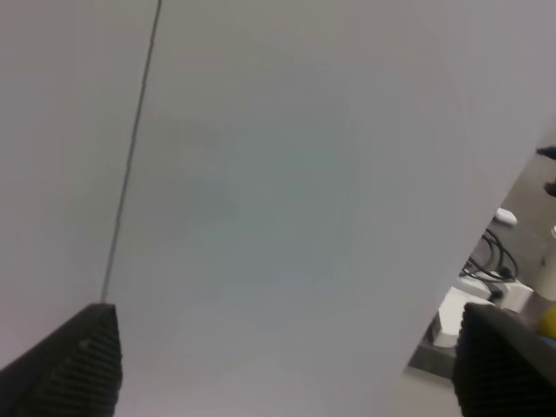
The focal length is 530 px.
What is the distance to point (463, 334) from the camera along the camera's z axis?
11.7 centimetres

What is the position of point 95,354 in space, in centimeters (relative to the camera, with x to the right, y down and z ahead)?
(-3.6, 2.8, 10.4)

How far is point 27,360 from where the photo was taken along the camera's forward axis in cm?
9.0

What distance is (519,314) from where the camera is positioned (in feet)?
2.354

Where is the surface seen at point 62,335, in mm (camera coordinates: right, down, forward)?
(-40, 23, 99)

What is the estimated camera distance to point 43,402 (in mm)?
84

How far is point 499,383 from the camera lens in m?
0.101

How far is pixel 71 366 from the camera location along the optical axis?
9.4 centimetres

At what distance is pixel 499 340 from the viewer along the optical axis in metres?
0.100

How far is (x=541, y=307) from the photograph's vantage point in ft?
2.348

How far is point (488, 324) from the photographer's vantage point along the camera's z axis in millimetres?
105

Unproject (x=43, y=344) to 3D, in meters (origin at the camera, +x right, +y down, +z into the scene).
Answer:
(-0.042, 0.024, 0.096)
